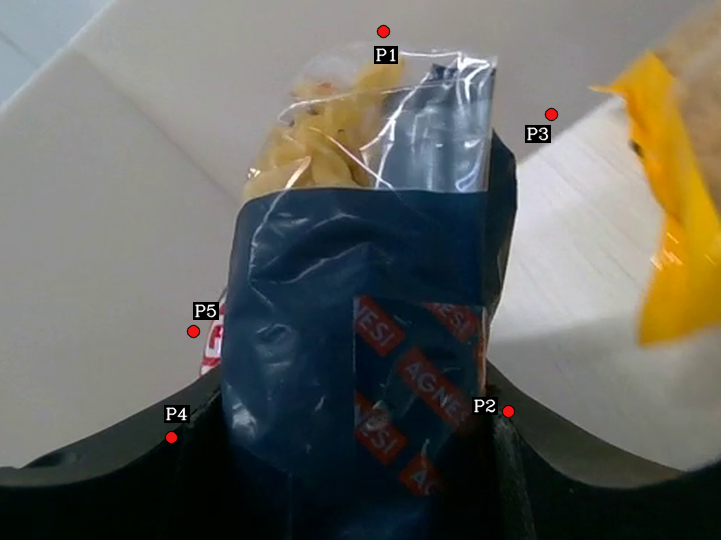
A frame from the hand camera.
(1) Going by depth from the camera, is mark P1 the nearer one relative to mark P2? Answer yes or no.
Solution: no
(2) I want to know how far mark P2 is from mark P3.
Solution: 40.9 centimeters
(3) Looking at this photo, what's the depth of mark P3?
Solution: 45.5 centimeters
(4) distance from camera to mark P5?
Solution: 48.3 centimeters
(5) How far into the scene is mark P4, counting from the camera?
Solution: 8.5 centimeters
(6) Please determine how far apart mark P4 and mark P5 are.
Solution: 41.5 centimeters
